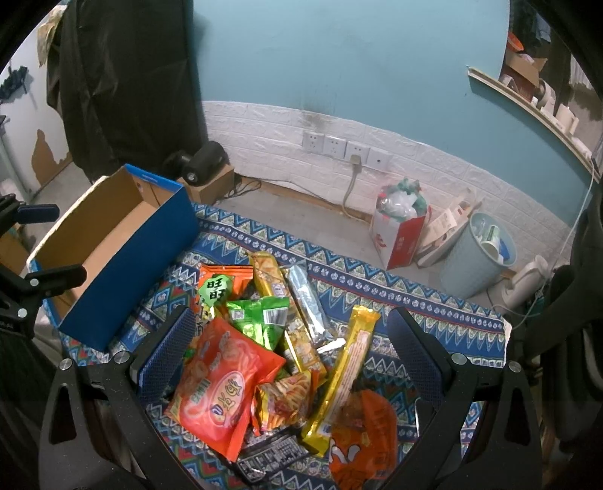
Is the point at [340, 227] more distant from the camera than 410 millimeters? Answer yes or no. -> Yes
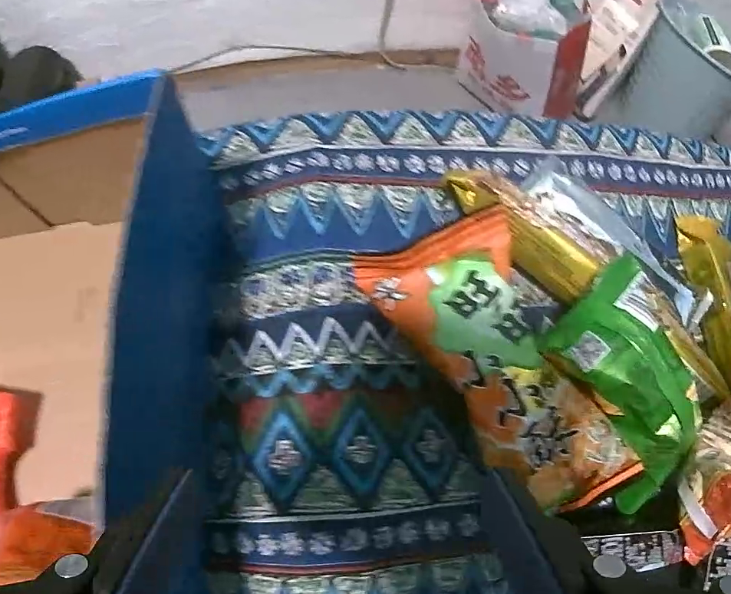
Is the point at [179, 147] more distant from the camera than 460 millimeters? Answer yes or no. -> No
